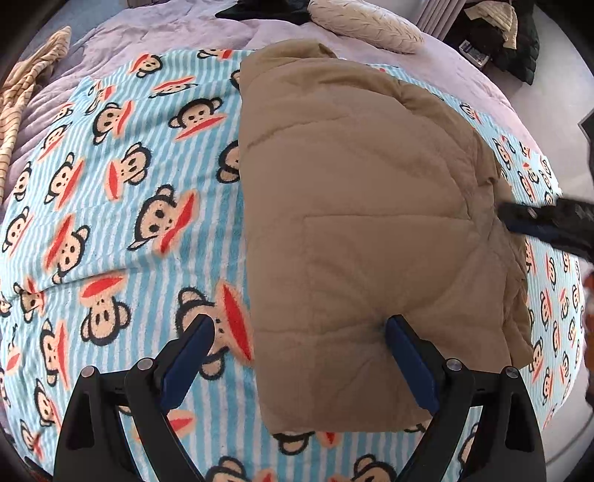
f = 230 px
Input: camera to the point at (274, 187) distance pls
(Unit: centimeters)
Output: 13.0 centimeters.
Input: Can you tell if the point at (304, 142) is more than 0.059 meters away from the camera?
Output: Yep
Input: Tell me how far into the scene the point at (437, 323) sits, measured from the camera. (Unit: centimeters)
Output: Somewhere near 10.2 centimeters.
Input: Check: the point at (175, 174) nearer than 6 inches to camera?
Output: Nope
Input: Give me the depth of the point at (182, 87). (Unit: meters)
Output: Estimated at 0.244 meters.
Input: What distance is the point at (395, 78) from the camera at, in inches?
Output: Maybe 6.1 inches.
